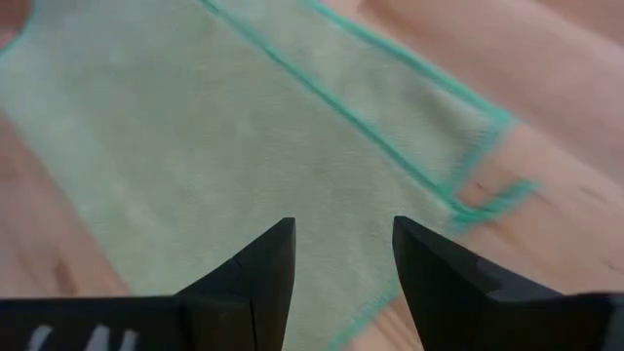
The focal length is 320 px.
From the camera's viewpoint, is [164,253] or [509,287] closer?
[509,287]

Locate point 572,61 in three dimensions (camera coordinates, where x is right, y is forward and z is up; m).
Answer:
(0.111, 0.138, 0.051)

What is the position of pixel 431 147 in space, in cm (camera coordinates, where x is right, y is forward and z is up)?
(5.6, 15.8, 1.5)

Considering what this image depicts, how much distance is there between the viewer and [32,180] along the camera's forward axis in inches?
11.10

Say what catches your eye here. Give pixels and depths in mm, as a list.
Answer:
- stitched hem (387, 148): 166 mm

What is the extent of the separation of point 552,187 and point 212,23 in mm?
219

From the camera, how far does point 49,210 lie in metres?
0.271

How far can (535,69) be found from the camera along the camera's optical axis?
143mm

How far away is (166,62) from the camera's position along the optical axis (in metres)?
0.228

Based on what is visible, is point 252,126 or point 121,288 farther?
point 121,288

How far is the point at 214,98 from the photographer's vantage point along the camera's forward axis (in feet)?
0.689

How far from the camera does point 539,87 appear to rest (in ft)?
0.466

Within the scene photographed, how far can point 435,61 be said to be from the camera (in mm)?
159

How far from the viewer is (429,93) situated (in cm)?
16.0

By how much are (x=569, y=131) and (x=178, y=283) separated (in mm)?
236

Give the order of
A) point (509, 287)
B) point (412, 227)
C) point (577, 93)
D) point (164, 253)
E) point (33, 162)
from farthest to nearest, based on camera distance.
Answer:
point (33, 162) > point (164, 253) > point (577, 93) > point (412, 227) > point (509, 287)

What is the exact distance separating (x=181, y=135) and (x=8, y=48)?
24.5 cm

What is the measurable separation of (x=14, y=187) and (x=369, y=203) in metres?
0.333
